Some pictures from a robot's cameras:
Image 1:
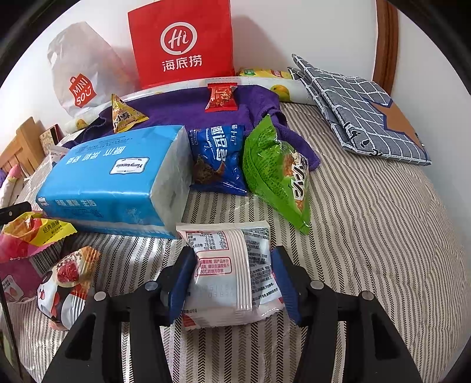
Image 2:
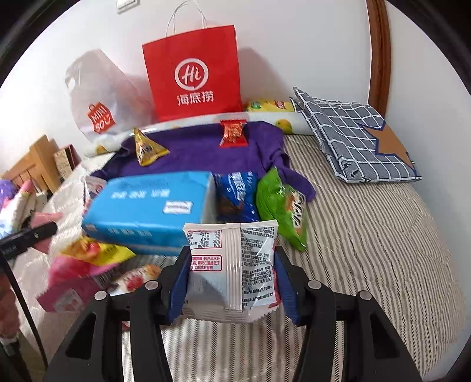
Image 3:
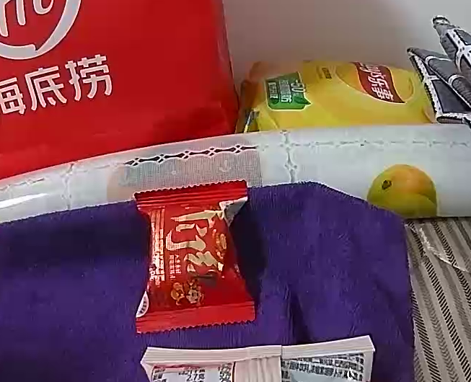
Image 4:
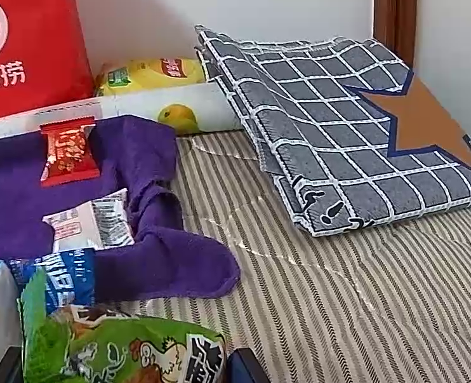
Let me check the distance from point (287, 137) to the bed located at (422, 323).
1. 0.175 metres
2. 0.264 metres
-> 1
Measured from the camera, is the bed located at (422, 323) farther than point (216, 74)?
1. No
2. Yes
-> 1
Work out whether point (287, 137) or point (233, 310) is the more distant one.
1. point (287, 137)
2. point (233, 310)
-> 1
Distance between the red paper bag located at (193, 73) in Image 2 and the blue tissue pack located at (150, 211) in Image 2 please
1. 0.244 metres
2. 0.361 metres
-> 2
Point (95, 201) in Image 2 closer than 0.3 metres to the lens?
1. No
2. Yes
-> 2
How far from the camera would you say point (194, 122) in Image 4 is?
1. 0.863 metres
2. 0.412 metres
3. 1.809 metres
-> 2
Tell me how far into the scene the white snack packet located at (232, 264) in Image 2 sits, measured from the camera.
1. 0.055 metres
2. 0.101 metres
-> 2
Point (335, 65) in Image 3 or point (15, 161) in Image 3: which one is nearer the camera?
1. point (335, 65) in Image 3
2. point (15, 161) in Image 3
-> 2
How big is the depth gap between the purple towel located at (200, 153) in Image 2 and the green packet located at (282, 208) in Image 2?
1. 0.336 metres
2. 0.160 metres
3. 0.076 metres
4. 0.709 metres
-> 2
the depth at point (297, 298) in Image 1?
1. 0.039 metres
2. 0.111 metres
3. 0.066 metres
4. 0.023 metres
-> 3
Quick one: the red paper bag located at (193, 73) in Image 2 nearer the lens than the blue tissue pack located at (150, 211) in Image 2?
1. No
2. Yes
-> 1
